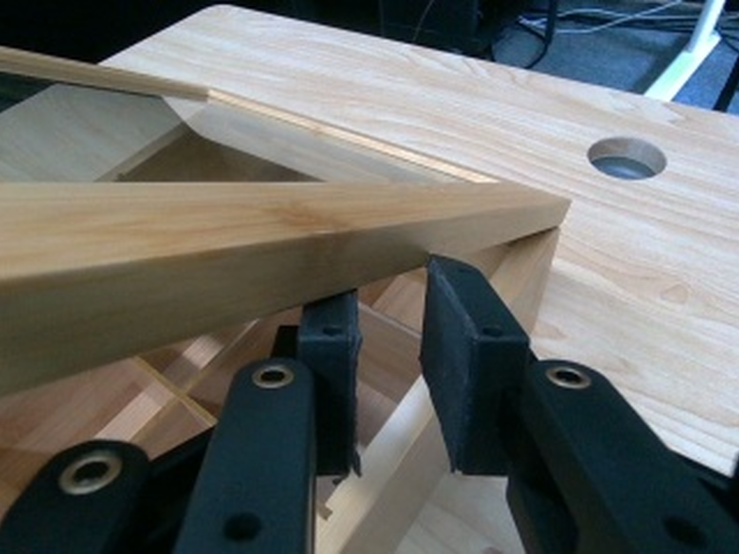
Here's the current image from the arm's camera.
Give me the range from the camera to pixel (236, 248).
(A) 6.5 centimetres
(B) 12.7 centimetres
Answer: A
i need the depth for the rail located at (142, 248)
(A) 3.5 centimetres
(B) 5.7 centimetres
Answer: B
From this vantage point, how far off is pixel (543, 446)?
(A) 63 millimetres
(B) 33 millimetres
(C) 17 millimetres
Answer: A
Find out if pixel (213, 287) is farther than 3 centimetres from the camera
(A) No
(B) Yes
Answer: B
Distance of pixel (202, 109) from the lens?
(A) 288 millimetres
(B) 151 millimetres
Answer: A
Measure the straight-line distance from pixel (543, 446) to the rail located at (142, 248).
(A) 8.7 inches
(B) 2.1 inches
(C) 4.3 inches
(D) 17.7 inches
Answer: B
